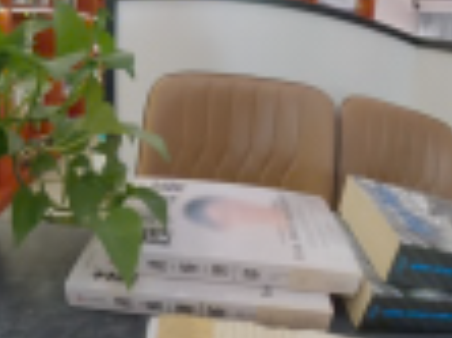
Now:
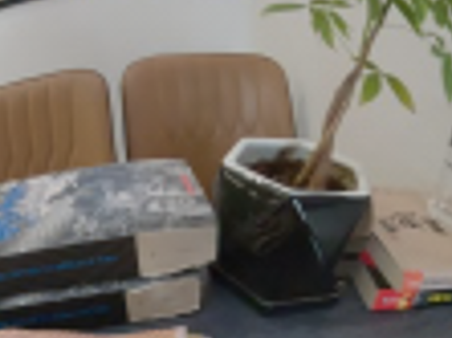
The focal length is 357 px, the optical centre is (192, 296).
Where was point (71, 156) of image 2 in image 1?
[289, 167]
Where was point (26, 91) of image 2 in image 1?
[257, 88]
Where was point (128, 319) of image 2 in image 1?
out of view
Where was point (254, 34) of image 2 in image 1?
[417, 95]
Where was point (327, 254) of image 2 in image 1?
out of view
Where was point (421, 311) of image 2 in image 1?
out of view
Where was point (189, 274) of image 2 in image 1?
out of view
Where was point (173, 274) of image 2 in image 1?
out of view
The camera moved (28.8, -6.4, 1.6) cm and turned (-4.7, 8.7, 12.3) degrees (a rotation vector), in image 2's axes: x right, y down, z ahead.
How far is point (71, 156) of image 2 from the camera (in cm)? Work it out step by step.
Match in image 1: (289, 167)
Lens distortion: too large to triangulate
Depth: about 68.5 cm
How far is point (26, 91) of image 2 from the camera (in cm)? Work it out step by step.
Match in image 1: (257, 88)
Lens distortion: too large to triangulate
Depth: about 59.7 cm
